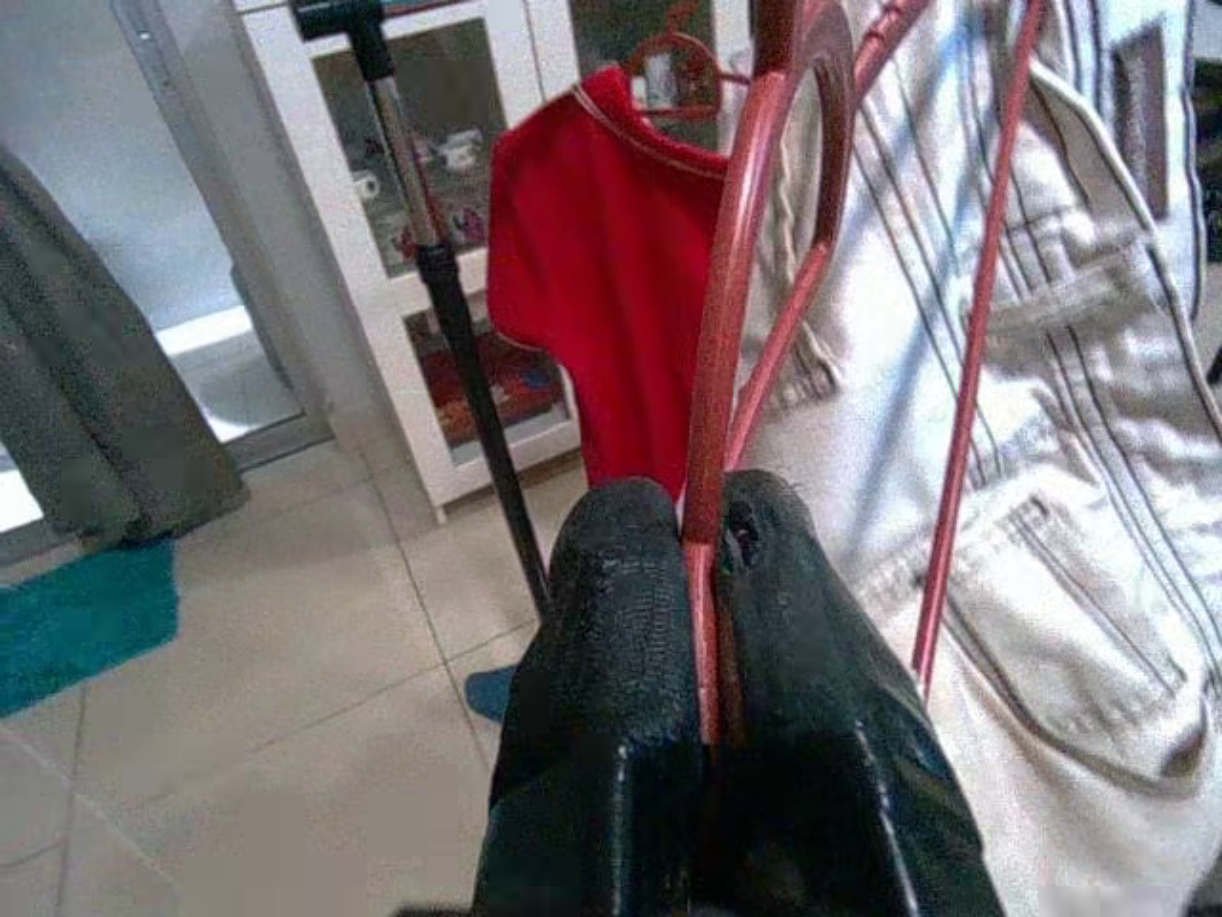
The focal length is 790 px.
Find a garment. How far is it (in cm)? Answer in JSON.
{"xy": [604, 205], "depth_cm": 71.2}
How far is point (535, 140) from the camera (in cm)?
70.8
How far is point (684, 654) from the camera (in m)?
0.063
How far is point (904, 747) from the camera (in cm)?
5.8
